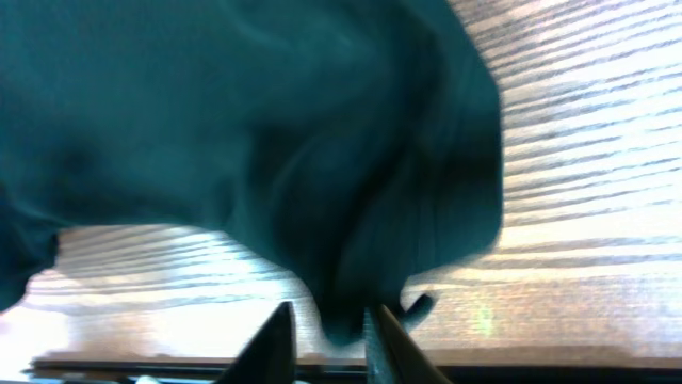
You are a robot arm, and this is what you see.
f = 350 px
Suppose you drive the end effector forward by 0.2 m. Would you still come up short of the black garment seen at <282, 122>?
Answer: no
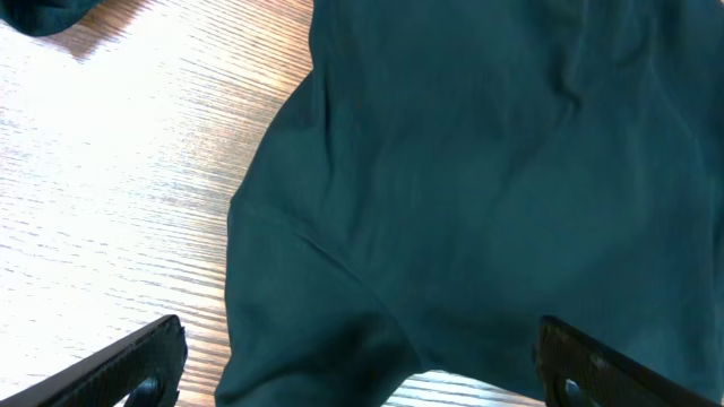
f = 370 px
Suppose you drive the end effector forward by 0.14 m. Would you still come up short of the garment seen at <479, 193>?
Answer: yes
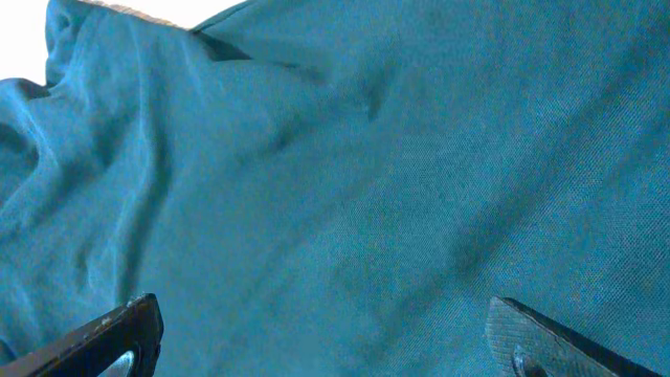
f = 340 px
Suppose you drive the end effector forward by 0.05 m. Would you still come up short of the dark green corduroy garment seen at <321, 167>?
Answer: yes
